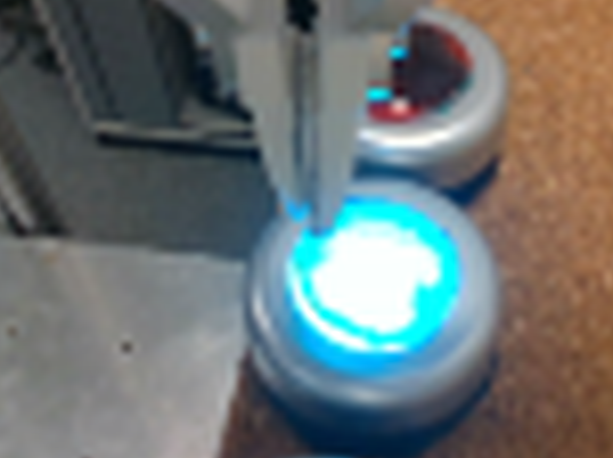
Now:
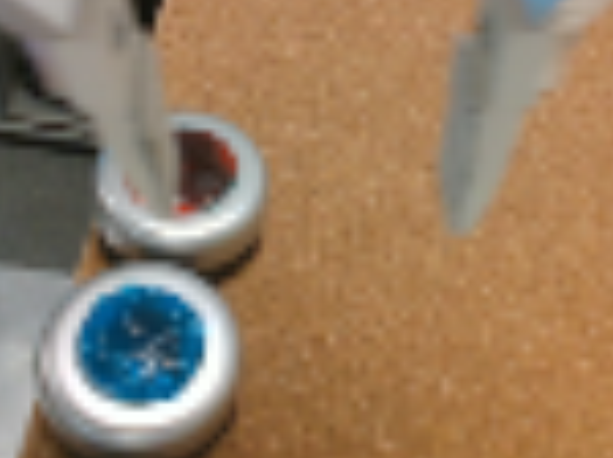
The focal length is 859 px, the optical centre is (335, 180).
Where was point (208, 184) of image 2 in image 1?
[434, 84]
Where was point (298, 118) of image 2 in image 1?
[527, 19]
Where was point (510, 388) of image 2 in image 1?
out of view
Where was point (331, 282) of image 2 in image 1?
[596, 208]
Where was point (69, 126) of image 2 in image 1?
[237, 132]
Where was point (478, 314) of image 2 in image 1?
out of view
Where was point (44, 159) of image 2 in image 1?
[217, 164]
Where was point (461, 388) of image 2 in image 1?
out of view
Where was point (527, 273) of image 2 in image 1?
out of view
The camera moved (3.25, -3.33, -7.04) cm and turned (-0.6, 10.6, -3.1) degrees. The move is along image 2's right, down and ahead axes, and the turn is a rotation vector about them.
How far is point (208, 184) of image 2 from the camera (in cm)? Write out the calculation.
Same point in image 1: (434, 84)
Lens distortion: small
Corrected for the turn = (434, 84) rotated by (0.6, -10.6, 3.1) degrees = (280, 77)
Shift in y = 77 − 184 = -107 px
Pixels from centre = 77 − 180 = -103 px
Depth = (focal length × move down − pixels from centre × move ahead) / shift = (859 × (-3.33) − (-103) × (-7.04)) / (-107) = (-2860.47 − 725.12) / (-107) = -3585.59 / (-107) = 33.5 cm
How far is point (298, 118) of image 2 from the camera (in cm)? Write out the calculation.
Same point in image 1: (527, 19)
Lens distortion: small
Corrected for the turn = (527, 19) rotated by (0.6, -10.6, 3.1) degrees = (374, 20)
Shift in y = 20 − 118 = -98 px
Pixels from centre = 20 − 180 = -160 px
Depth = (focal length × move down − pixels from centre × move ahead) / shift = (859 × (-3.33) − (-160) × (-7.04)) / (-98) = (-2860.47 − 1126.4) / (-98) = -3986.87 / (-98) = 40.7 cm
